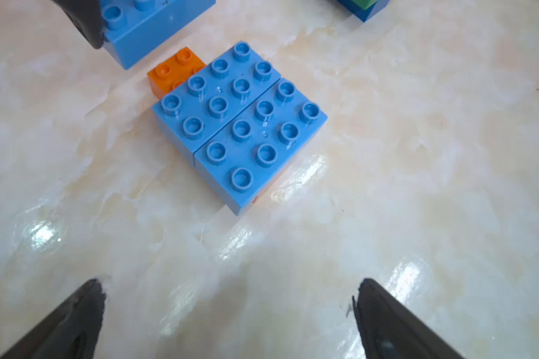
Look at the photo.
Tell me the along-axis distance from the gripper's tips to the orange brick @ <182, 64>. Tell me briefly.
Estimated 0.085 m.
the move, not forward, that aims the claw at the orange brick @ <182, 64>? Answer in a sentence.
Jog 0.027 m left and 0.057 m up.
